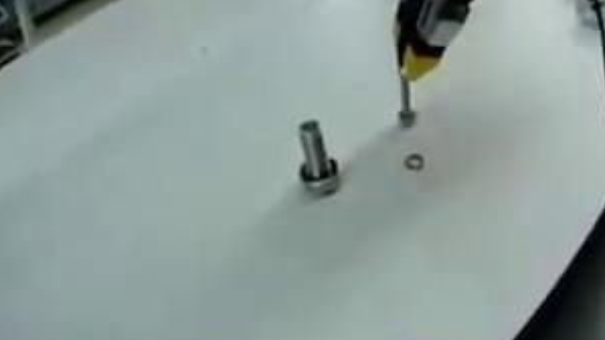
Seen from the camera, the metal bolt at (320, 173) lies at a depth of thirty-eight centimetres.
